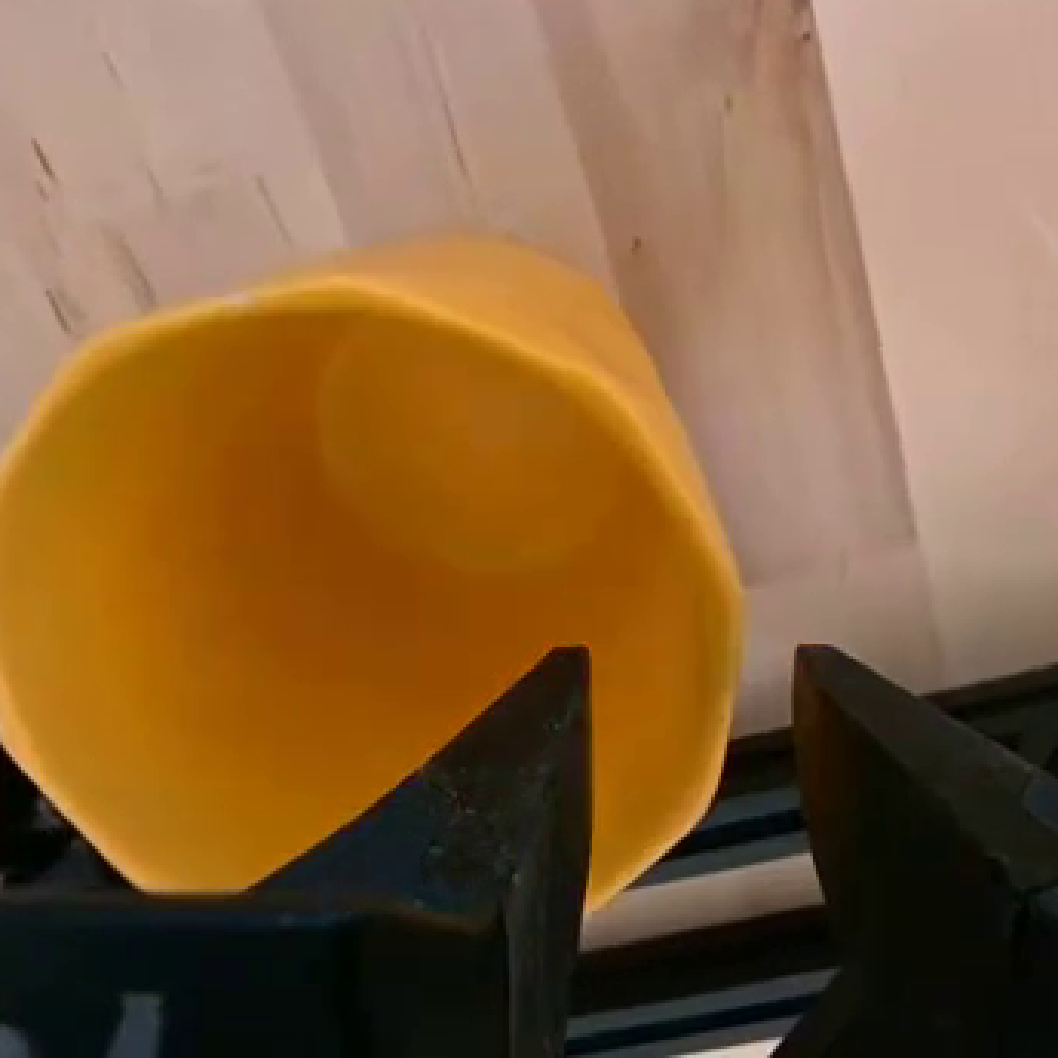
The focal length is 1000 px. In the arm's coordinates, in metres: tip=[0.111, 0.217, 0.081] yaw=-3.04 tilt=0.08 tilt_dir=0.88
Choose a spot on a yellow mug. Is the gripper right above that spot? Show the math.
Yellow mug: at (415, 440)
Where the gripper would land: (688, 410)
Error right in the picture ≈ -0.053 m
Error up in the picture ≈ -0.004 m
Picture right, in the arm's axes = (cos(yaw), sin(yaw)) = (cos(-3.04), sin(-3.04)) = (-0.995, -0.101)
Picture up, in the arm's axes = (-sin(yaw), cos(yaw)) = (0.101, -0.995)
Move = error right * picture right + error up * picture up = -0.053 * (-0.995, -0.101) + (-0.004) * (0.101, -0.995) = (0.052, 0.009) m
Target = tip + move = (0.111, 0.217) + (0.052, 0.009) = (0.163, 0.226) m
Distance to move = sqrt(0.052^2 + 0.009^2) = 0.053 m
Lined up (within 0.02 m)? 0.053 >= 0.02, so no
